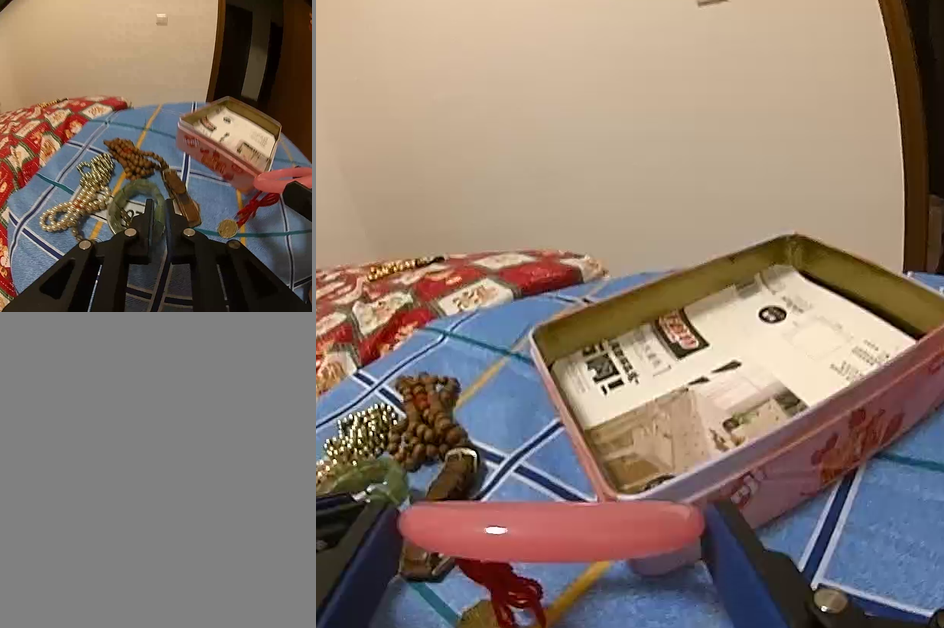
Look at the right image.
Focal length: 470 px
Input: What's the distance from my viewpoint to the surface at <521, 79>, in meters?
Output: 1.364 meters
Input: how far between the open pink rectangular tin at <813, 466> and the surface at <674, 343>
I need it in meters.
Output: 0.135 meters
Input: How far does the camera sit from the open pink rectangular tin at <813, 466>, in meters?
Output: 0.168 meters
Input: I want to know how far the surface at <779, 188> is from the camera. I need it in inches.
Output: 47.7 inches
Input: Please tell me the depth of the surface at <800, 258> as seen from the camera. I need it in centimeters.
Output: 31.4 centimeters
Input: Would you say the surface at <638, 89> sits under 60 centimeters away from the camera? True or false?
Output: false
